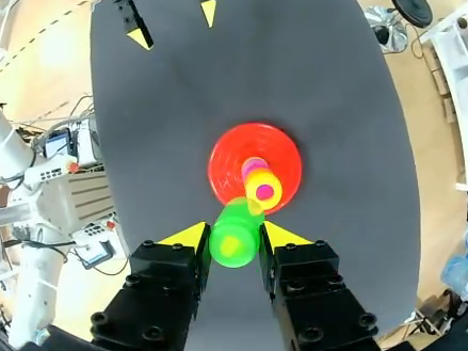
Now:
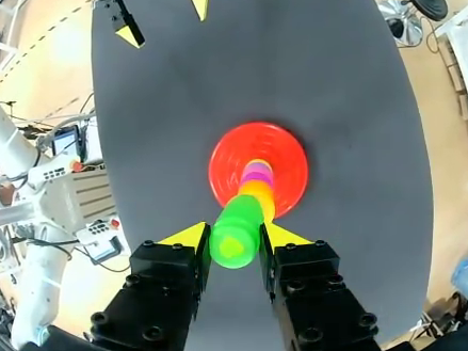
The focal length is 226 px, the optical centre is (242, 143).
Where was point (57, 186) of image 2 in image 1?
[53, 187]
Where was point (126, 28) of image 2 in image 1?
[138, 30]
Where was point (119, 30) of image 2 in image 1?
[131, 32]
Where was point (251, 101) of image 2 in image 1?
[248, 105]
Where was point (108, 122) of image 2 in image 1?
[108, 123]
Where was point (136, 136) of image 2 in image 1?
[136, 137]
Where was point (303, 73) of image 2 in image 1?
[296, 78]
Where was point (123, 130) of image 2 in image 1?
[122, 132]
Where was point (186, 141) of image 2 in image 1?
[185, 142]
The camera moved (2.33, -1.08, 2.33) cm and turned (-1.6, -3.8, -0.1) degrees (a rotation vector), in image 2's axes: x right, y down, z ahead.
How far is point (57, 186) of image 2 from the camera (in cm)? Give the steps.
In image 1: (53, 187)
Lens distortion: too large to triangulate
Depth by eye ≈ 44.0 cm
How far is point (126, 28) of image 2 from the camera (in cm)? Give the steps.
In image 1: (138, 30)
Lens distortion: too large to triangulate
Depth by eye ≈ 22.6 cm
